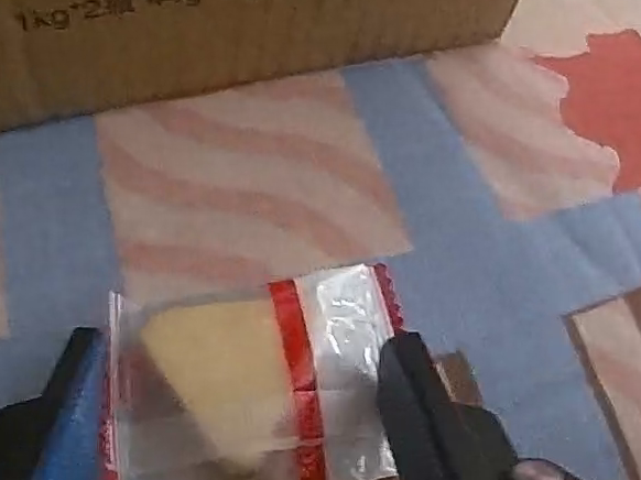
Query: If the pale snack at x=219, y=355 were slid sideways to the farther side edge of the photo, which edge would it reach, left or right?
Result: right
Query: Which vertical edge of the frame is not the closest one to the pale snack, right or left?
Result: right
